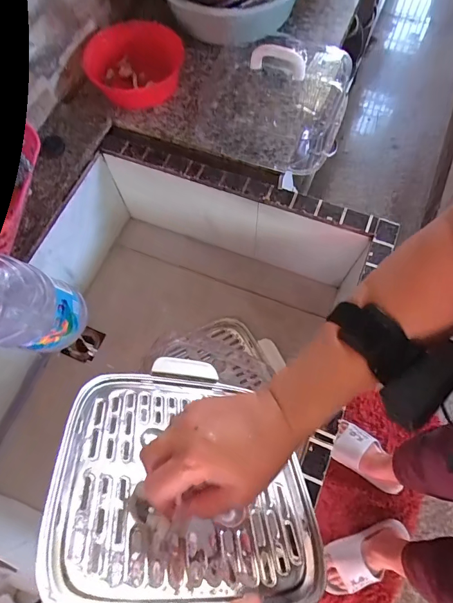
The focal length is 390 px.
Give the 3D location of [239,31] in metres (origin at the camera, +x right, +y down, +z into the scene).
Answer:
(0.022, -0.459, 0.659)

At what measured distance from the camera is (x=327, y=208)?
60.9cm

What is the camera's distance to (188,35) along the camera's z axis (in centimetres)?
74.6

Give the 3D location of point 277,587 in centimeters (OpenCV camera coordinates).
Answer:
(3.9, 22.0, 29.7)

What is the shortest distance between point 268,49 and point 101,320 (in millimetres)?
546

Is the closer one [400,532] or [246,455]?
[246,455]

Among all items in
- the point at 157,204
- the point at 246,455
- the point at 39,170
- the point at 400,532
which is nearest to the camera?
the point at 246,455

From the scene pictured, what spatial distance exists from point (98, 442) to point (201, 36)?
28.57 inches

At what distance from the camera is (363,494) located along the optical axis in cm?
109.8

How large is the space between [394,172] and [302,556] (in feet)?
5.532

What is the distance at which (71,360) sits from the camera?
0.725 m

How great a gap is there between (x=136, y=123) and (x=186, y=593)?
679 millimetres

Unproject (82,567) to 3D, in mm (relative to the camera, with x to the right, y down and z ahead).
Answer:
(-100, 185, 269)

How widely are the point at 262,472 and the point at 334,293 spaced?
53.1 centimetres

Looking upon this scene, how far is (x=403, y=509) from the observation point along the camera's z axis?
109.3cm

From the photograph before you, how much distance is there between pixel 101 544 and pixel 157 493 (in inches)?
2.15

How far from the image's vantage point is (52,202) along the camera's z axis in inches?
24.03

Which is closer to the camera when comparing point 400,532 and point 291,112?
point 291,112

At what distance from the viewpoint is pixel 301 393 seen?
30.0 centimetres

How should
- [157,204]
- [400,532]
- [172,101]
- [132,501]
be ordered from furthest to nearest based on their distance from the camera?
[400,532] > [157,204] > [172,101] > [132,501]

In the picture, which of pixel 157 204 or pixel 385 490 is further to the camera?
pixel 385 490

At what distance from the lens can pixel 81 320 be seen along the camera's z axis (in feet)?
1.205

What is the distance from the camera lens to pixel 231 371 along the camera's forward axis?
706mm
